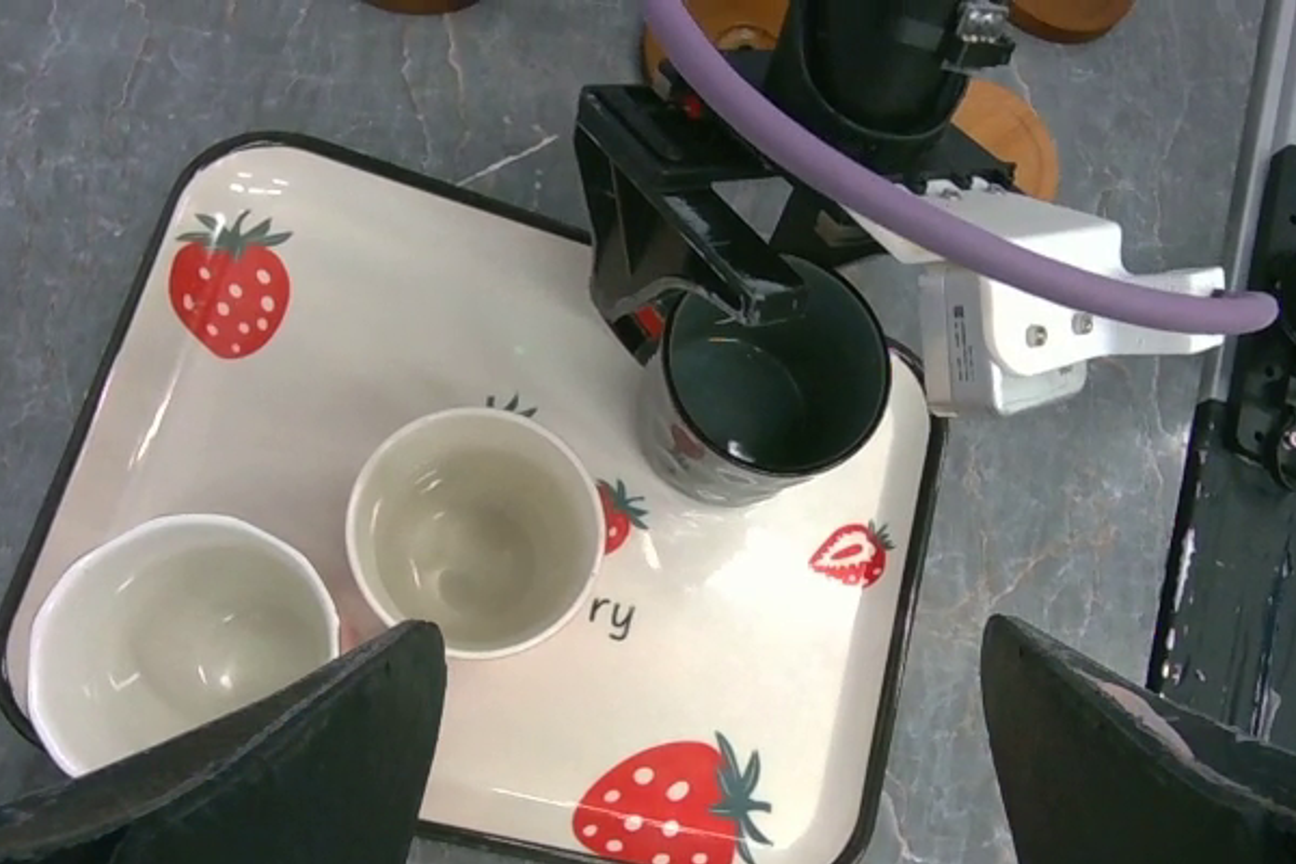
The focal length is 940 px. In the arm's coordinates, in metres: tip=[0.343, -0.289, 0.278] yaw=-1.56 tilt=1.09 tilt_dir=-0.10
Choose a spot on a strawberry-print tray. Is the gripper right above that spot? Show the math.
Strawberry-print tray: at (357, 301)
Spot straight below the gripper: (583, 681)
Offset right in the image ≈ -0.102 m
Offset up in the image ≈ 0.161 m
Image right, in the arm's axes = (cos(yaw), sin(yaw)) = (cos(-1.56), sin(-1.56)) = (0.011, -1.000)
Image up, in the arm's axes = (-sin(yaw), cos(yaw)) = (1.000, 0.011)
Move = offset right × image right + offset up × image up = -0.102 × (0.011, -1.000) + 0.161 × (1.000, 0.011) = (0.160, 0.104) m
Goal = tip + move = (0.343, -0.289) + (0.160, 0.104) = (0.503, -0.185) m
Distance to move = √(0.160² + 0.104²) = 0.191 m
Lined up (within 0.02 m)? 0.191 ≥ 0.02, so no
